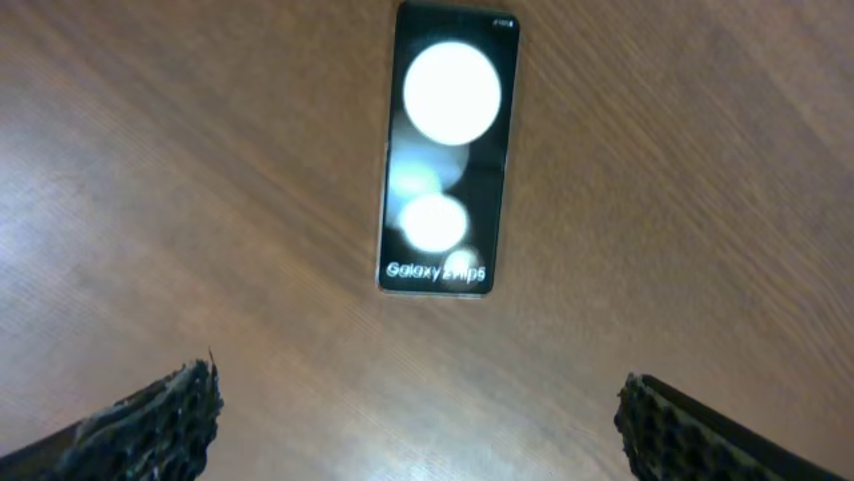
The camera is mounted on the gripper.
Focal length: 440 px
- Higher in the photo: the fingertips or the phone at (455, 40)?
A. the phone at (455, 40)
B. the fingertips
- A
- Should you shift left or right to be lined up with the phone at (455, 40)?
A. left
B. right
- B
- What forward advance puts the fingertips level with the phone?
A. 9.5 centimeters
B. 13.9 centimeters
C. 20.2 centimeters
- C
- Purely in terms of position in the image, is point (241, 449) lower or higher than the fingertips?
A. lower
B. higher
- A
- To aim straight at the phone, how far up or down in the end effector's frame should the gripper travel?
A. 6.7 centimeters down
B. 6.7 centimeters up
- B
